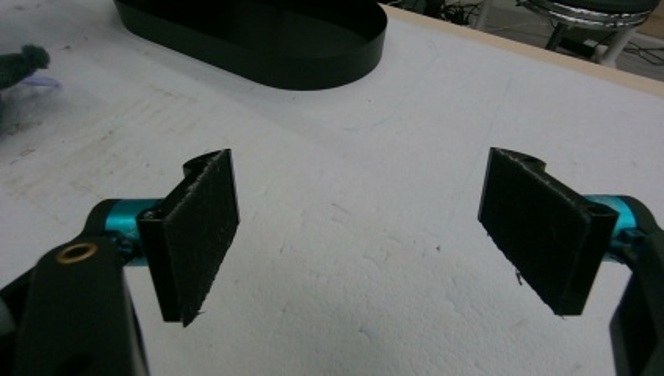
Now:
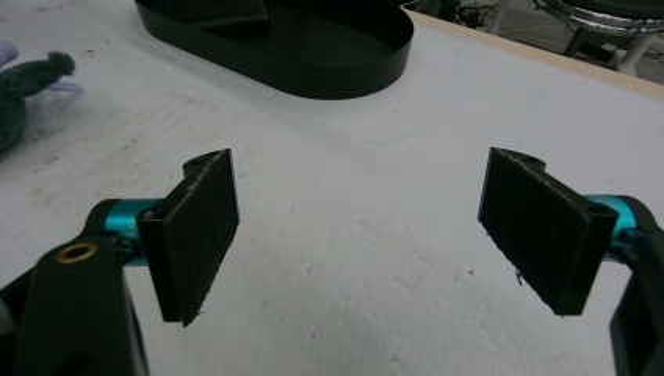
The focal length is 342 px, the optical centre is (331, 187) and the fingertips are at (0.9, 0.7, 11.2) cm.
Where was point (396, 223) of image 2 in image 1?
[368, 204]
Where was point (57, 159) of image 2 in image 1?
[33, 151]
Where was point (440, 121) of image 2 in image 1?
[413, 109]
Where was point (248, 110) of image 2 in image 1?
[225, 101]
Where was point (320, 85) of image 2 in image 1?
[296, 76]
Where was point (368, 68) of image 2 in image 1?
[343, 58]
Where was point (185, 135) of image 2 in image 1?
[162, 126]
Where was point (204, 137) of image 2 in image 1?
[181, 127]
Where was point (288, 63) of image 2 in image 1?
[264, 55]
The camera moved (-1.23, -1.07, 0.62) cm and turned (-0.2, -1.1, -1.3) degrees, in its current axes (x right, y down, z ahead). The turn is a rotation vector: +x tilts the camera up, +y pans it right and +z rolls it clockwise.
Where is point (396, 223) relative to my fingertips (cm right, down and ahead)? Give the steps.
Match in image 1: (368, 204)
Lens distortion: small
Without the rotation = (368, 204) rotated by (0.2, 1.1, 1.3) degrees = (374, 204)
Disparity in x = 374 - 396 = -22 px
Pixels from centre = 374 - 331 = 43 px
Depth = (focal length * move right - pixels from centre * move ahead) / disparity = (342 * (-1.23) - 43 * 0.62) / (-22) = (-420.66 - 26.66) / (-22) = -447.32 / (-22) = 20.3 cm
Right of the camera = (x - centre x) * depth / focal length = (396 - 331) * 20.3 / 342 = 3.9 cm
Down from the camera = (y - centre y) * depth / focal length = (223 - 187) * 20.3 / 342 = 2.1 cm
Offset = (right, down, depth) - fingertips = (3.9, 2.1, 20.3) - (0.9, 0.7, 11.2) = (3.0, 1.4, 9.1) cm
Between the fingers? no
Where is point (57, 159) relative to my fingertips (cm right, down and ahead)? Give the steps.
Match in image 1: (33, 151)
Lens distortion: small
Without the rotation = (33, 151) rotated by (0.2, 1.1, 1.3) degrees = (45, 144)
Disparity in y = 144 - 159 = -15 px
Pixels from centre = 144 - 187 = -43 px
Depth = (focal length * move down - pixels from centre * move ahead) / disparity = (342 * (-1.07) - (-43) * 0.62) / (-15) = (-365.94 - (-26.66)) / (-15) = -339.28 / (-15) = 22.6 cm
Right of the camera ~ -18.4 cm
Down from the camera ~ -1.9 cm
Offset = (right, down, depth) - fingertips = (-18.4, -1.9, 22.6) - (0.9, 0.7, 11.2) = (-19.3, -2.6, 11.4) cm
Between the fingers? no
